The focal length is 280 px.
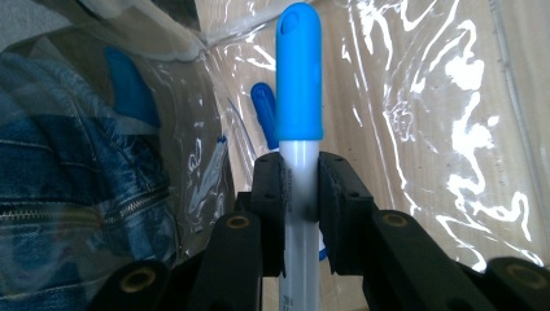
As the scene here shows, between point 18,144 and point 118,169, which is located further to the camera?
point 118,169

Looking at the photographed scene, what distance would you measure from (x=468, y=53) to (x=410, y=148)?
0.238 feet

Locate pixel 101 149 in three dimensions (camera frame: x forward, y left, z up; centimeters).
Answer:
(25.7, 15.8, 0.5)

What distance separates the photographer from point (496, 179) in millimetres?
194

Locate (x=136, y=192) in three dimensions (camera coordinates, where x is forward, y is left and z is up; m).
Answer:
(0.253, 0.124, -0.033)

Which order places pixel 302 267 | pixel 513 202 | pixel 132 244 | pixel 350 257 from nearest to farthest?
pixel 350 257 < pixel 302 267 < pixel 513 202 < pixel 132 244

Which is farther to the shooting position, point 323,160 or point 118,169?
point 118,169

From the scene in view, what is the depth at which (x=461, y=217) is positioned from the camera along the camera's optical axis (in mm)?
201

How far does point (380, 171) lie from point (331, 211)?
131 millimetres

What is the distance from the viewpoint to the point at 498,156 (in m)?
0.19

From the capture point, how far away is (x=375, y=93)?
197mm

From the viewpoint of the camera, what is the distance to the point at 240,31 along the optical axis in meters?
0.20

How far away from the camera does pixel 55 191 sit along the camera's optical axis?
205mm

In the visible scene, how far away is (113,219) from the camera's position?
24.6 cm

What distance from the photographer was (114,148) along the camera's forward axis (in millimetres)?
260

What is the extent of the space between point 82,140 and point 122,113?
0.04 meters

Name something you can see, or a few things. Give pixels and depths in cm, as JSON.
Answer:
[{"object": "blue cap", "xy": [298, 84], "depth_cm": 10.5}]

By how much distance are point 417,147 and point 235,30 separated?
153 mm
